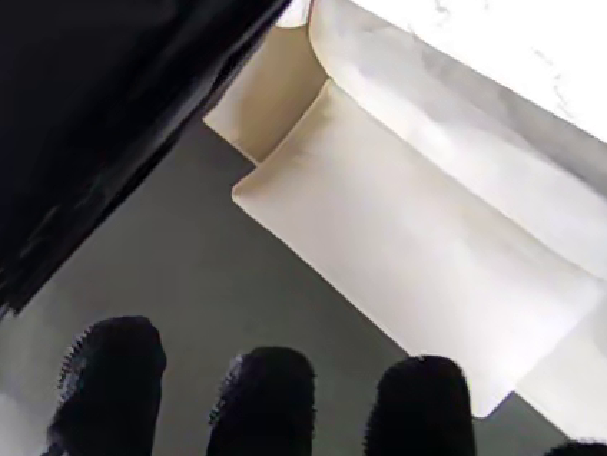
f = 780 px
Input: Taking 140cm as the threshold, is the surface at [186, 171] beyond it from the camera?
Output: no
